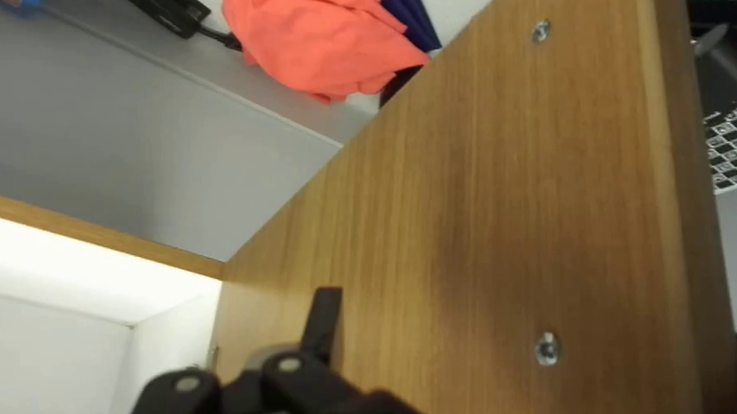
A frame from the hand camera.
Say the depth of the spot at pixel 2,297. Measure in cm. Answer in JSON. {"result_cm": 68.0}
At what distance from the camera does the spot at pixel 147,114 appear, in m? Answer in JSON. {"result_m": 0.880}
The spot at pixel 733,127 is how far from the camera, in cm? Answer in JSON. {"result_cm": 99.1}
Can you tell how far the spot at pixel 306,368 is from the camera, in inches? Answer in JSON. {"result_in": 4.5}
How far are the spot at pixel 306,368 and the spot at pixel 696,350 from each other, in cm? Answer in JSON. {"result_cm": 7.0}
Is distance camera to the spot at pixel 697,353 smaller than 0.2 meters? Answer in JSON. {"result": true}
